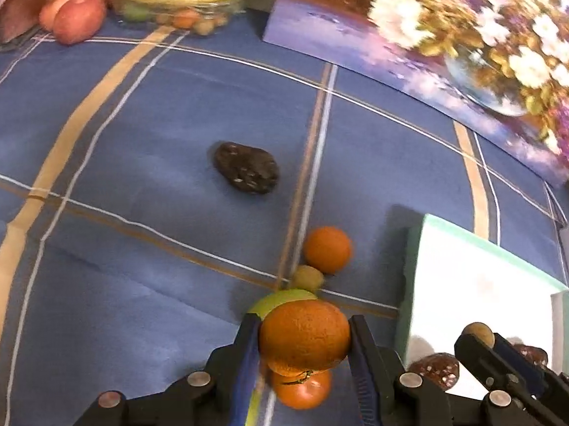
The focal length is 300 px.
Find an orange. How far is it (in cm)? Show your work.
Position in the image: (326, 245)
Endpoints: (307, 237), (348, 260)
Span in the image = sqrt((348 - 307)^2 + (260 - 237)^2) = 47 px
True span ≈ 3.5 cm
Distance from the camera = focal length * true span / span in the image = 300 * 3.5 / 47 = 22.3 cm
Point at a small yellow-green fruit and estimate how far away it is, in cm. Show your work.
Position in the image: (308, 278)
Endpoints: (293, 275), (323, 281)
Span in the image = sqrt((323 - 293)^2 + (281 - 275)^2) = 31 px
True span ≈ 2.2 cm
Distance from the camera = focal length * true span / span in the image = 300 * 2.2 / 31 = 21.3 cm
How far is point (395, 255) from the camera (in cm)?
25.8
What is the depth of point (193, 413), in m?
0.061
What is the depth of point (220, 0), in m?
0.269
